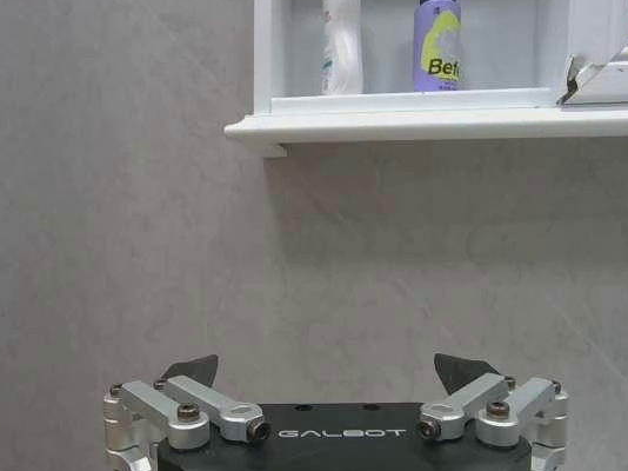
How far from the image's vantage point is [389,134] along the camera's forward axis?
0.419 m

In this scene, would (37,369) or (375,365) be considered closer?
(375,365)

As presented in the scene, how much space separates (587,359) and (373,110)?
0.351 m

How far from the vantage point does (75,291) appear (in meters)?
0.603

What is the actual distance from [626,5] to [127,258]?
1.879ft

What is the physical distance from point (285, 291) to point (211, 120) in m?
0.226

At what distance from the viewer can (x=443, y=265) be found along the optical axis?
1.701 ft

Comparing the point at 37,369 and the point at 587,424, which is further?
the point at 37,369

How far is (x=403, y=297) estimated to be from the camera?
0.527 m

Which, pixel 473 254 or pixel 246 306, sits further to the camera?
pixel 246 306

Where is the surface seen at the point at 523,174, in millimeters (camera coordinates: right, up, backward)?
(225, 65, -503)

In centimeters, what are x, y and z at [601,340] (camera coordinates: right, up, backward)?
(30.7, -11.3, -49.2)

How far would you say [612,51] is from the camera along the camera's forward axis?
384 millimetres

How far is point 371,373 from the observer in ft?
1.756

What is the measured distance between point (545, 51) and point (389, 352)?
349 millimetres

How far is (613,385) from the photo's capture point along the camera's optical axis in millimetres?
491

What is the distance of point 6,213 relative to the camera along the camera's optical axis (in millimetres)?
619

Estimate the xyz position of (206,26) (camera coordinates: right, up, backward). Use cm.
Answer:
(-13.0, 25.2, -56.4)

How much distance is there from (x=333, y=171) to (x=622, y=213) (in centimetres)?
30.8

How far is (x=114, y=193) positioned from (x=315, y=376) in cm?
34.4

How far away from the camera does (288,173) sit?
1.799ft
